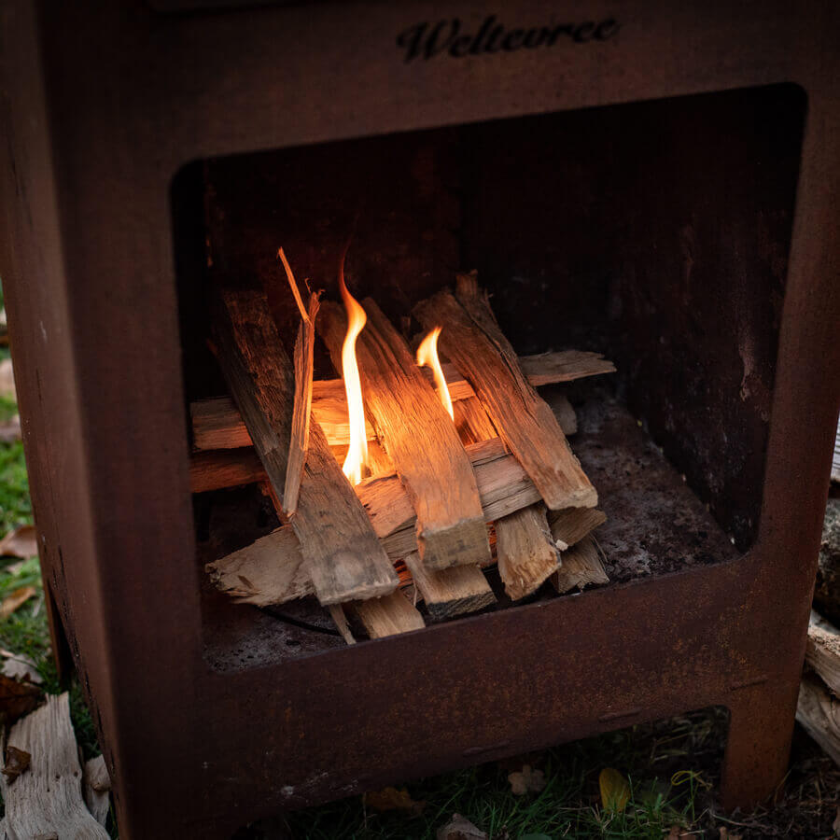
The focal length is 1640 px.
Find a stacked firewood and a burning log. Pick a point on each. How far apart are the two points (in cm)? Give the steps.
Stacked firewood: at (412, 464), depth ≈ 103.5 cm
Burning log: at (331, 402), depth ≈ 109.3 cm
Offset in the image plane ≈ 6.7 cm
Depth offset = 109.3 − 103.5 = 5.8 cm
Straight-line distance = √(offset in the image plane² + depth offset²) = √(6.7² + 5.8²) = 8.9 cm
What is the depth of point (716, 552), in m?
1.089
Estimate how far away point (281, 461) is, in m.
1.028
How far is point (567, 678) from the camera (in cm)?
103.8
